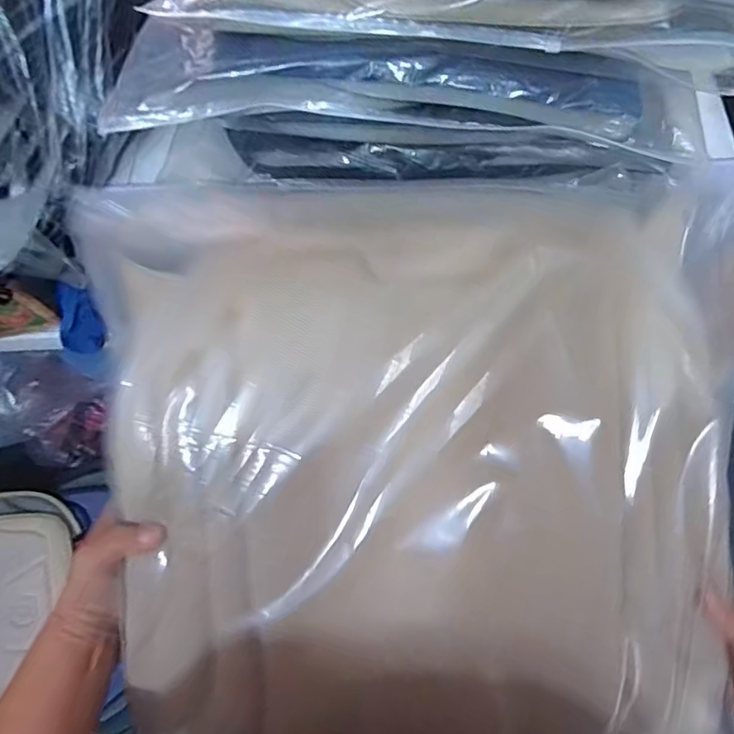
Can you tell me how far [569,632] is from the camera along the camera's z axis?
407 millimetres

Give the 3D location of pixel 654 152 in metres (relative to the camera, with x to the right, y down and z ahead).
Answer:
(0.266, -0.199, 0.457)

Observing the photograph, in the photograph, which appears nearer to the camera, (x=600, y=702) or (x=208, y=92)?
(x=600, y=702)

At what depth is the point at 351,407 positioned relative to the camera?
37.7 cm

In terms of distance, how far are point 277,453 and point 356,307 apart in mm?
111

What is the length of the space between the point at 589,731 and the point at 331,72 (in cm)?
56.8

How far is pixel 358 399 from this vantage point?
1.236 feet

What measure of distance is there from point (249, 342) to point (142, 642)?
223mm

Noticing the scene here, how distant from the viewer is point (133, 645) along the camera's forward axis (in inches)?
16.58

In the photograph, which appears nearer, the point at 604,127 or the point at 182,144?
the point at 604,127

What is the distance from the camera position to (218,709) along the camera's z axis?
421mm

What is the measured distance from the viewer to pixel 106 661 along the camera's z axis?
0.43 m

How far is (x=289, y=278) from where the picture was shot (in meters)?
0.38

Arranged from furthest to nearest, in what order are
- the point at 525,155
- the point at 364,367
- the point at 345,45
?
the point at 525,155 → the point at 345,45 → the point at 364,367

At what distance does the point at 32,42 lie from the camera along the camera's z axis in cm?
52.3

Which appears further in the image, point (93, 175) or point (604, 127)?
point (93, 175)

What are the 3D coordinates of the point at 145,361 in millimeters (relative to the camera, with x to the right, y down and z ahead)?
(-146, -6, 401)

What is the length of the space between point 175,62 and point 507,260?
0.32 metres

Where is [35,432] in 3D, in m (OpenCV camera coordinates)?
(-0.722, 0.138, 1.365)

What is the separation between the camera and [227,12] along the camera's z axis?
40.2 centimetres

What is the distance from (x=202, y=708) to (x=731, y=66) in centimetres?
68.3

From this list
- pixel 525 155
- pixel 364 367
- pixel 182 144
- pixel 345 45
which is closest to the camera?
pixel 364 367

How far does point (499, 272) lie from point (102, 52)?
460mm
